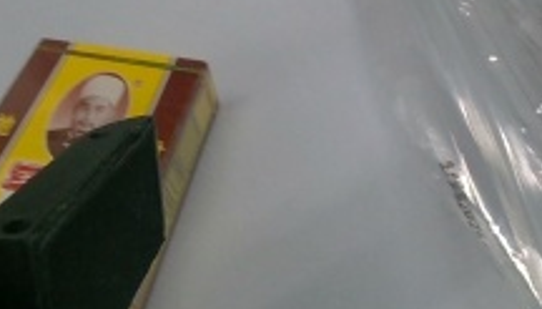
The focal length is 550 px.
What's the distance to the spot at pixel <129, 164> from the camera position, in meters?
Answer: 0.088 m
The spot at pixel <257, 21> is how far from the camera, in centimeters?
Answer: 21.7 cm
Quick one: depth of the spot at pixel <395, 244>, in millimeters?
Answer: 165 mm
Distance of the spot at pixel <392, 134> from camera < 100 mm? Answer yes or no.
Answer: no
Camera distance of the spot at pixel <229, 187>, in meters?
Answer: 0.180 m
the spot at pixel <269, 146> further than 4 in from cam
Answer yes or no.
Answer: yes
